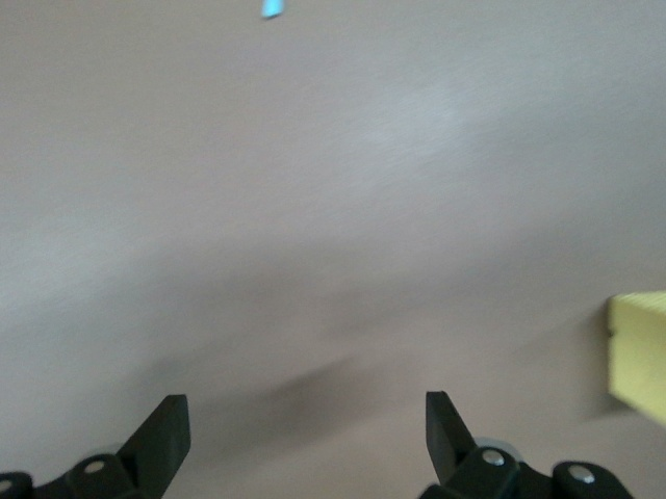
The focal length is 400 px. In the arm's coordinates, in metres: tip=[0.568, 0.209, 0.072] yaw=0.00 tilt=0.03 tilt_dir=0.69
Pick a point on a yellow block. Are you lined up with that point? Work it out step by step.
Yellow block: pixel (637, 314)
Spot straight below the gripper: (312, 339)
Gap right in the picture ~ 0.186 m
Gap up in the picture ~ 0.015 m
Picture right, in the arm's axes = (cos(yaw), sin(yaw)) = (cos(0.00), sin(0.00)) = (1.000, 0.000)
Picture up, in the arm's axes = (-sin(yaw), cos(yaw)) = (0.000, 1.000)
Move = gap right * picture right + gap up * picture up = 0.186 * (1.000, 0.000) + 0.015 * (0.000, 1.000) = (0.186, 0.015) m
New position = tip + move = (0.568, 0.209) + (0.186, 0.015) = (0.754, 0.224) m
Distance to move = sqrt(0.186**2 + 0.015**2) = 0.187 m
Lined up (within 0.02 m)? 0.187 >= 0.02, so no
